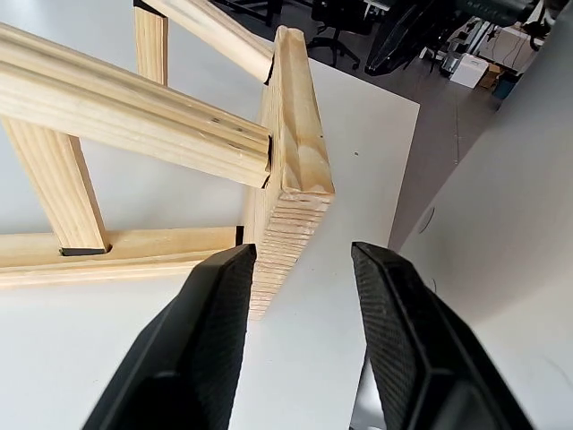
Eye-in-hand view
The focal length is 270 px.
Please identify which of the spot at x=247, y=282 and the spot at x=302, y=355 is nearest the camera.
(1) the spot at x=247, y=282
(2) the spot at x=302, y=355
1
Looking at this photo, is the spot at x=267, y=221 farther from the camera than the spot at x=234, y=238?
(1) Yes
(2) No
2
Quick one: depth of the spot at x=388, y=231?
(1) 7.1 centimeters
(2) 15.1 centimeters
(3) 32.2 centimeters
3
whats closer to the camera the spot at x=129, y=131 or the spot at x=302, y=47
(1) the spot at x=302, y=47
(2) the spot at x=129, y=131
2
